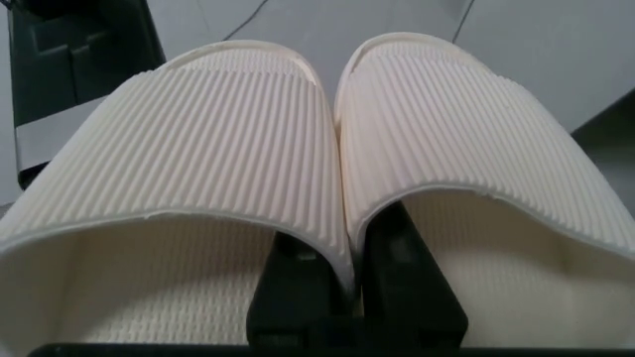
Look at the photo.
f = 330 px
Does the gap between the lens and the spot at x=268, y=14 exceed 60 cm?
[A] No [B] Yes
Answer:
[B] Yes
Work out how far the spot at x=324, y=21 is from the camera's viewpoint.
[A] 176.3 cm [B] 91.9 cm
Answer:
[B] 91.9 cm
So how far away from us is the spot at x=621, y=164 in this picture?
[A] 26.8 cm [B] 55.5 cm
Answer:
[B] 55.5 cm
